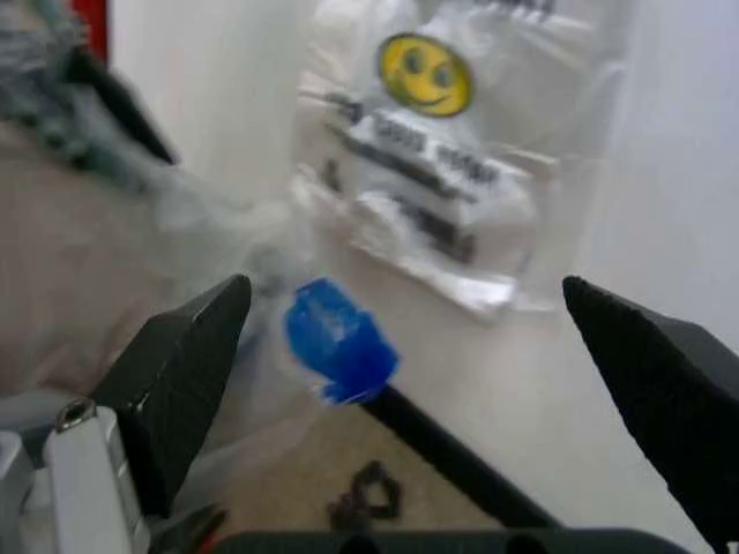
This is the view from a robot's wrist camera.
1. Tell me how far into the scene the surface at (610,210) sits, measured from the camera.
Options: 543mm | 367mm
367mm
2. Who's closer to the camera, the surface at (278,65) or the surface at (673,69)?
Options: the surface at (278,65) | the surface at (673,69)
the surface at (673,69)
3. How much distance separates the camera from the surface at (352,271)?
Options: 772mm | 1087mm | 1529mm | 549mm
549mm
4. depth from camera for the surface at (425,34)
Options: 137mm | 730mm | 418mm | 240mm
418mm
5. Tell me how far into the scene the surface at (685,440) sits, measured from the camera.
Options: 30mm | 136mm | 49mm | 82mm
82mm
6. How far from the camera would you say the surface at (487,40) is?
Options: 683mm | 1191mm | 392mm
392mm
